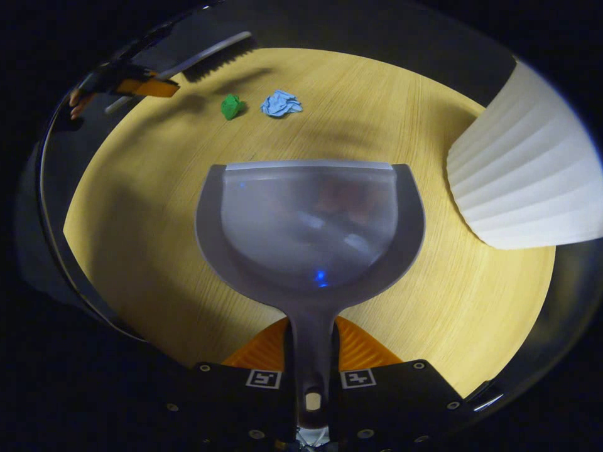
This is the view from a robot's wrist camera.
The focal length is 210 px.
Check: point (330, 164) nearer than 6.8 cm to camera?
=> no
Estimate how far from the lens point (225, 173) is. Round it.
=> 17 cm or so.
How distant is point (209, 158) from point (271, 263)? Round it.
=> Somewhere around 18 cm.
